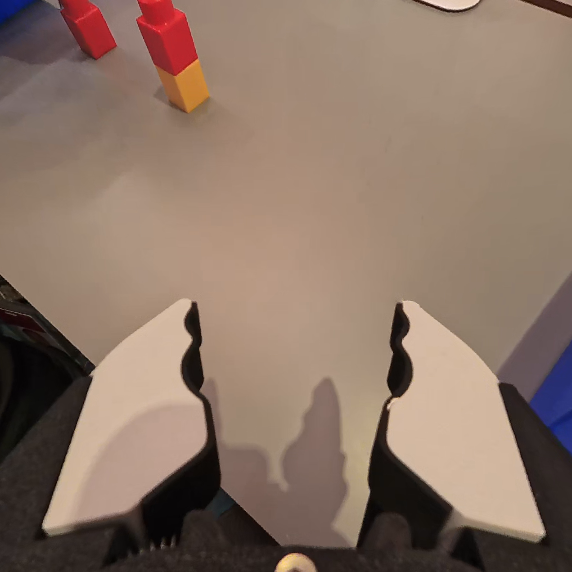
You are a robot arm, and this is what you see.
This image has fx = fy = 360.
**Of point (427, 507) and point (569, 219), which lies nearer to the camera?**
point (427, 507)

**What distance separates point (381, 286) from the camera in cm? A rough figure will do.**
29 centimeters

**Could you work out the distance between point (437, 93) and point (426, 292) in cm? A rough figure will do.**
22 centimeters

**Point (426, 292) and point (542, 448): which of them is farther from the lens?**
point (426, 292)

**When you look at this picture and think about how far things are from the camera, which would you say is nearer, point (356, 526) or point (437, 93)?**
point (356, 526)

